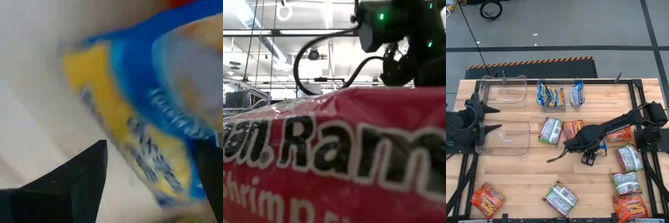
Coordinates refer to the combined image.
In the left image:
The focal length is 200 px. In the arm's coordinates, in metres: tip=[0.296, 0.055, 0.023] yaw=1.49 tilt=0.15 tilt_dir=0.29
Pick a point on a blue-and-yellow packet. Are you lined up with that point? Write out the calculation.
Blue-and-yellow packet: at (186, 105)
Spot straight below the gripper: (154, 146)
Gap right in the picture ≈ 0.015 m
Gap up in the picture ≈ 0.024 m
Picture right, in the arm's axes = (cos(yaw), sin(yaw)) = (cos(1.49), sin(1.49)) = (0.081, 0.997)
Picture up, in the arm's axes = (-sin(yaw), cos(yaw)) = (-0.997, 0.081)
Move = gap right · picture right + gap up · picture up = 0.015 · (0.081, 0.997) + 0.024 · (-0.997, 0.081) = (-0.023, 0.017) m
Target = tip + move = (0.296, 0.055) + (-0.023, 0.017) = (0.273, 0.072) m
Length of the move = √((-0.023)² + 0.017²) = 0.029 m
Lined up (within 0.02 m)? 0.029 ≥ 0.02, so no
